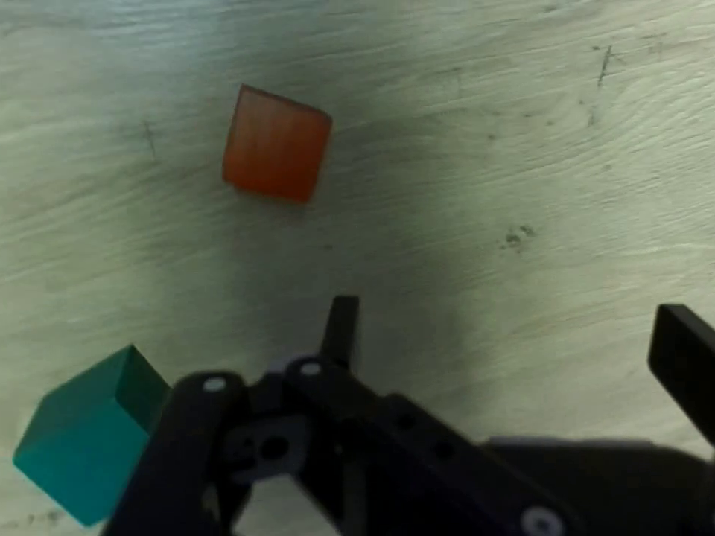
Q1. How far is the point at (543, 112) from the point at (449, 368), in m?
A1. 0.161 metres

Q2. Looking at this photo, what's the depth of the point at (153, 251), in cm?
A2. 27.6 centimetres

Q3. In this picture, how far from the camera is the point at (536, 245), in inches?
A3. 12.7 inches

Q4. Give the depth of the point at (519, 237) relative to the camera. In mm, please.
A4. 318 millimetres

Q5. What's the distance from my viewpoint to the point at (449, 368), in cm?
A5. 33.8 centimetres

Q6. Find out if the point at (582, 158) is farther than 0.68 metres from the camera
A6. Nope

